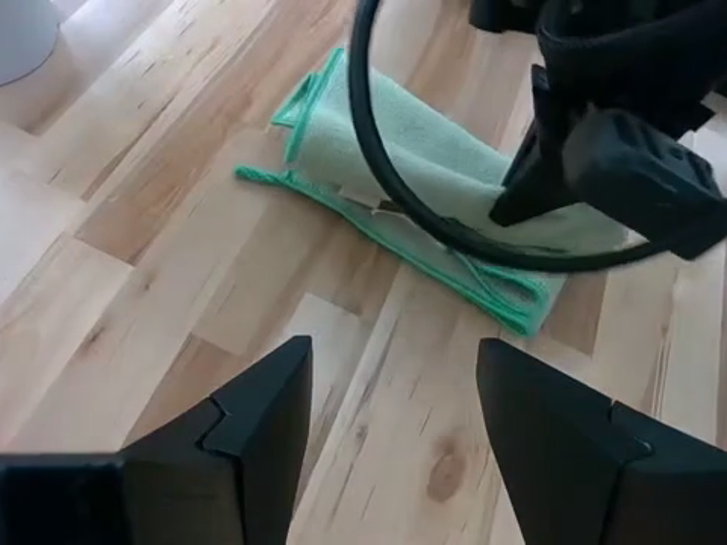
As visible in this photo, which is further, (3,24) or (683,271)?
(683,271)

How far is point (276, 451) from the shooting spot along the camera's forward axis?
7.3 cm

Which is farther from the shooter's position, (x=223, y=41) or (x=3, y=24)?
(x=223, y=41)

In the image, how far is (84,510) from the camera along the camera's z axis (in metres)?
0.034

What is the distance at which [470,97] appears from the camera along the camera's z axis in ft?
1.242

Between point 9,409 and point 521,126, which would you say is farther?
point 521,126

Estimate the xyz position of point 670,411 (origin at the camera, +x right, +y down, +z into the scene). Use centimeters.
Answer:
(19.2, 8.7, 30.4)

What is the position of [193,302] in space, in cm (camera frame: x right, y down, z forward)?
(-9.4, 1.6, 26.8)

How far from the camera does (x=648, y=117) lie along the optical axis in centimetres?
19.9

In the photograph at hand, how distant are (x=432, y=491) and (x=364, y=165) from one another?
0.185 meters

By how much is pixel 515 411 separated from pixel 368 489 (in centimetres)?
18.7

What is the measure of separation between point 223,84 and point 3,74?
0.128 m

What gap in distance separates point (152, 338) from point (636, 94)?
0.251 metres

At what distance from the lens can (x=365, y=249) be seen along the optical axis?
0.999 feet

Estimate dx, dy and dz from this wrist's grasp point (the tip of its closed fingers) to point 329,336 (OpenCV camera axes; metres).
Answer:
(-0.029, 0.016, 0.167)

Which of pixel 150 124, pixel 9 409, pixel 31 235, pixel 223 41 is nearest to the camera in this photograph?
pixel 9 409

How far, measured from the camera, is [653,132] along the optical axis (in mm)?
188

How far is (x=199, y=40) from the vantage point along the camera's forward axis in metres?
0.343

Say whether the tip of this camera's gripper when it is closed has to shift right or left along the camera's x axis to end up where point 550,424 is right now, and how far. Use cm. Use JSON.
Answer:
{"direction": "right", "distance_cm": 1.9}

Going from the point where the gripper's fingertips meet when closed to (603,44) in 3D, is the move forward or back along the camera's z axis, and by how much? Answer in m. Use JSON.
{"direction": "forward", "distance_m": 0.077}

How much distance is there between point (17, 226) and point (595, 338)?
1.142ft

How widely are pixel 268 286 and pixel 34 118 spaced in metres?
0.176

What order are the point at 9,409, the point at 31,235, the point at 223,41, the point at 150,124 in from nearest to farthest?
1. the point at 9,409
2. the point at 31,235
3. the point at 150,124
4. the point at 223,41

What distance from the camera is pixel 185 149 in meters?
0.305

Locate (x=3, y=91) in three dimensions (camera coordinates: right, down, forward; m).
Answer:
(-0.218, -0.110, 0.293)

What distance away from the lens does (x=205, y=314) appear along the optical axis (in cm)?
26.7

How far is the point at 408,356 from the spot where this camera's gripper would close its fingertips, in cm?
17.6
